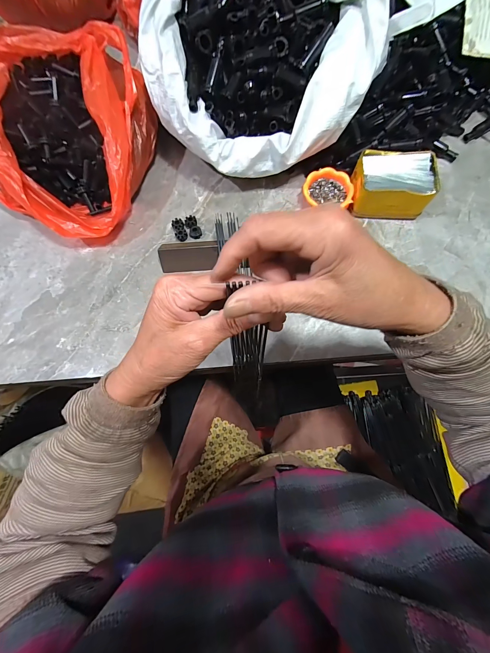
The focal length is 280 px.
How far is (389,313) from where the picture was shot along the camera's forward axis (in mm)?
176

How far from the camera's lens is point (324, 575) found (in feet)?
0.620

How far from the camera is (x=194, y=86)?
0.402 metres

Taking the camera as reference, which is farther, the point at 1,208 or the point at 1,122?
the point at 1,208

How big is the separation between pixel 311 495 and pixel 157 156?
22.32 inches

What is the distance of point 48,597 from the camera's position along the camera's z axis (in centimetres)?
20.0

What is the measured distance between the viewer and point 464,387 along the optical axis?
0.773ft

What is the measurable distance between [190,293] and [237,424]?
453mm

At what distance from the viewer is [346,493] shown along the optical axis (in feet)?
0.856

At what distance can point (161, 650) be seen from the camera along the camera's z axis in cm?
16.9

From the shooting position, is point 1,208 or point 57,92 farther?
point 1,208

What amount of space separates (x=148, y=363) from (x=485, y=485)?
0.298m

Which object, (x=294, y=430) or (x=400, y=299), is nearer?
(x=400, y=299)

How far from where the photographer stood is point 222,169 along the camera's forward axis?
429 millimetres

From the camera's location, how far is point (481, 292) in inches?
16.82

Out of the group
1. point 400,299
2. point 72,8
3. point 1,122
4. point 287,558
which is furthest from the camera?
point 72,8

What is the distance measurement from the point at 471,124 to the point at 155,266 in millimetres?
623

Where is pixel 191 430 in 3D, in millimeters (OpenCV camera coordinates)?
(-102, 200, 536)

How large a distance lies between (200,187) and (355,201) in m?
0.258

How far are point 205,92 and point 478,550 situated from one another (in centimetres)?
56.7

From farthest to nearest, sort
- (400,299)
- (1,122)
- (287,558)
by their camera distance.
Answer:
1. (1,122)
2. (287,558)
3. (400,299)

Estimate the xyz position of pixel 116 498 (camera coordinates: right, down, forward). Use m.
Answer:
(-0.127, 0.170, 0.278)

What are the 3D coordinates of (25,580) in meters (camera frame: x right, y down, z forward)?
(-0.168, 0.195, 0.215)
